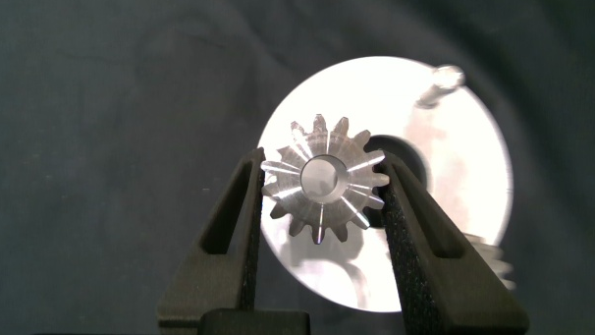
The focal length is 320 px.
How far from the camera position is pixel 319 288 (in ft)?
0.542

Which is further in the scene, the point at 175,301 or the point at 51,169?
the point at 51,169

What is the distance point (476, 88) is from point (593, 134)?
0.072 meters

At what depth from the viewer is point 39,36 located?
0.177 metres

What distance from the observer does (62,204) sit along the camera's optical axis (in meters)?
0.171

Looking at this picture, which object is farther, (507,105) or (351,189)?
(507,105)

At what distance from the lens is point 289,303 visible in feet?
0.562

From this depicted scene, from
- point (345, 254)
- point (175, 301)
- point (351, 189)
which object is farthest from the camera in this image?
point (345, 254)

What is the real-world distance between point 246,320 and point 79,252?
15.6 cm

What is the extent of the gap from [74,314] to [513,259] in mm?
242

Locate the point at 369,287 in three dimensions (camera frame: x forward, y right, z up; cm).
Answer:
(16.6, 3.8, -6.2)

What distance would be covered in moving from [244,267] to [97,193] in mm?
140

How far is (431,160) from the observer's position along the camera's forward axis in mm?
171

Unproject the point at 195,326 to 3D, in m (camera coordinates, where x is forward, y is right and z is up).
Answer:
(0.062, -0.020, -0.032)

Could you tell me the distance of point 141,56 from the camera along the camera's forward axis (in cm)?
17.8

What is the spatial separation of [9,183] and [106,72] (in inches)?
3.18

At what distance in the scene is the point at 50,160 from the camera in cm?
17.2

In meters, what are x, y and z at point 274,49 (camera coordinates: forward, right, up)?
(0.180, -0.013, 0.067)

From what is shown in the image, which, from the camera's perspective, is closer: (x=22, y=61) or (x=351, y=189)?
(x=351, y=189)

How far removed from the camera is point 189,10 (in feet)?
0.592

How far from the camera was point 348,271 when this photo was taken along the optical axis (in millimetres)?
166

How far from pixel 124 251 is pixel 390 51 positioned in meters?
0.185

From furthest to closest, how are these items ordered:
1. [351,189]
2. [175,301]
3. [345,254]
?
[345,254] → [351,189] → [175,301]
